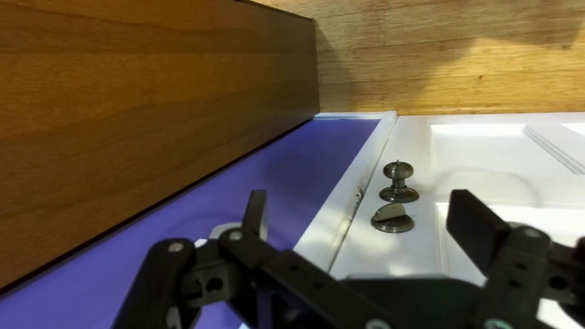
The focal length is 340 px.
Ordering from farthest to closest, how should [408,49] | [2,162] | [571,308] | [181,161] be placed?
[408,49] > [181,161] > [2,162] > [571,308]

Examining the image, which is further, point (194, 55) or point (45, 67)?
point (194, 55)

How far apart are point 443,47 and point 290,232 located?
3.694ft

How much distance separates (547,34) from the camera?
1.172 metres

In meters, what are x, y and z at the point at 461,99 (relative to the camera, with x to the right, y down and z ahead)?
(0.656, -0.263, 1.321)

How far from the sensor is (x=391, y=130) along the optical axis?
1.145 metres

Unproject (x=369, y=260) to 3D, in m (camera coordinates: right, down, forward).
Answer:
(0.094, 0.119, 0.424)

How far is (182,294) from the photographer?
3.69 inches

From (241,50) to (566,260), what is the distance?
0.875 meters

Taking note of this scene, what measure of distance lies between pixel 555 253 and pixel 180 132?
0.652 metres

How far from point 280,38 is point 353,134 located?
1.302 feet

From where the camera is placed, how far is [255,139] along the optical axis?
970 millimetres

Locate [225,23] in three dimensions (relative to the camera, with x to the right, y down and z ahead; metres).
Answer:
(-0.169, -0.343, 0.807)

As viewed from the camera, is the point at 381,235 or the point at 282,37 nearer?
the point at 381,235

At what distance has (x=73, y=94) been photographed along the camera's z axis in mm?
464

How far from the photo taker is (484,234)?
5.12 inches

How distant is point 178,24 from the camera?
655 mm

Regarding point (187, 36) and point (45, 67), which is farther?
point (187, 36)

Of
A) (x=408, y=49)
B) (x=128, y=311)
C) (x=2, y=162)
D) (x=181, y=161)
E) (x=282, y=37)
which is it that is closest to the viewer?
(x=128, y=311)

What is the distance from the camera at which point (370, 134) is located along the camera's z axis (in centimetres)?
108.5

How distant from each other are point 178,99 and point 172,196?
0.195 meters

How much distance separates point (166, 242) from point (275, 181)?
0.613m

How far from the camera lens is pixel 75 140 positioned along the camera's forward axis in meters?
0.468
